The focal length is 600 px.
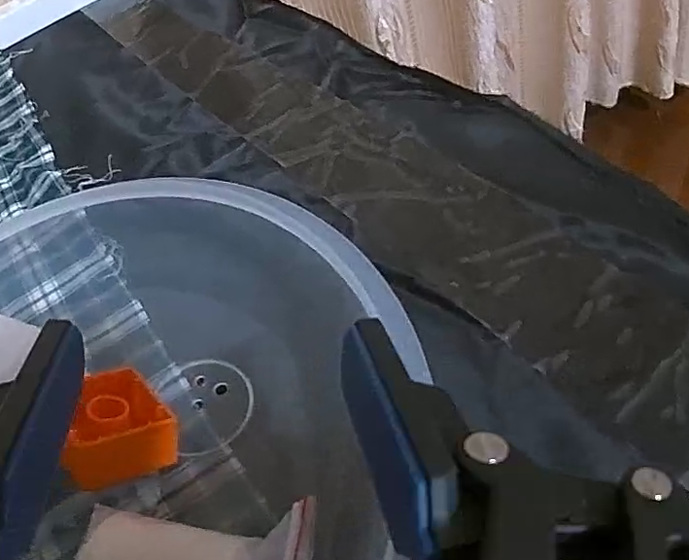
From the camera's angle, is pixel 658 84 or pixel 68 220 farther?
pixel 658 84

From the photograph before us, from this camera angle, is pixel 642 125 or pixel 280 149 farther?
pixel 642 125

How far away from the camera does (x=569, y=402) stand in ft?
0.554

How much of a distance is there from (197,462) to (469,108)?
0.598 feet

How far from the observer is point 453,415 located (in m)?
0.095

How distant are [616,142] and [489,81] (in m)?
0.599

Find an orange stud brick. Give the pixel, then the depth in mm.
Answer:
(121, 426), 162 mm

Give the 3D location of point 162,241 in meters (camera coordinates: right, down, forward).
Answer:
(-0.072, -0.015, 0.229)

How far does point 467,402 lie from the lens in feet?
0.580

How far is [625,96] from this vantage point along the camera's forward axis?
1.316 m

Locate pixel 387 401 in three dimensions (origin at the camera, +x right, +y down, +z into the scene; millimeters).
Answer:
(7, 20, 97)

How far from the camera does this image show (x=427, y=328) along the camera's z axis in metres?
0.196

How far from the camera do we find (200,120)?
29.8cm

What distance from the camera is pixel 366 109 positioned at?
0.273 m

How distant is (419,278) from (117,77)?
0.851ft

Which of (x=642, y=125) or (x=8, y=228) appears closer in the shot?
(x=8, y=228)

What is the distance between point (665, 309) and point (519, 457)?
0.125 m

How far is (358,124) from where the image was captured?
0.269m
